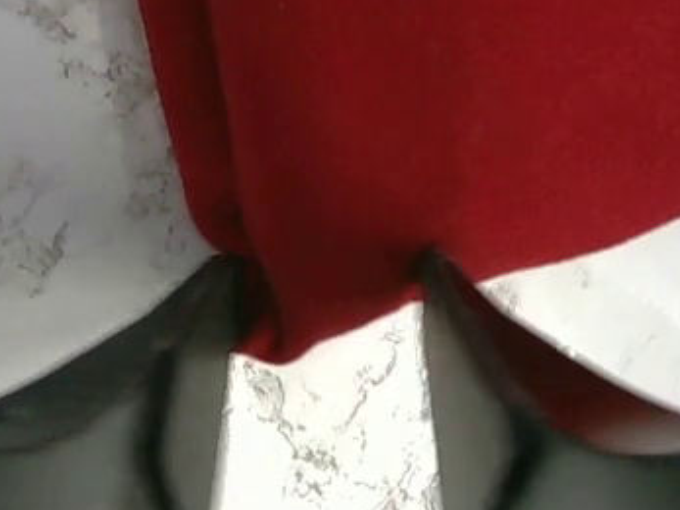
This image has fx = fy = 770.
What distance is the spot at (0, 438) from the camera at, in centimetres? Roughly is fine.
7 cm
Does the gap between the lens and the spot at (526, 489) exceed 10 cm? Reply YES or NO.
NO
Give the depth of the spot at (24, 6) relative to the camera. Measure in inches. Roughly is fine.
4 in
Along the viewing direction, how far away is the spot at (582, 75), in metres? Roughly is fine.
0.16 m
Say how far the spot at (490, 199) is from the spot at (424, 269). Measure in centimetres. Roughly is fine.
3 cm
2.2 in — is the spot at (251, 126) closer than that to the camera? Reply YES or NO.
NO
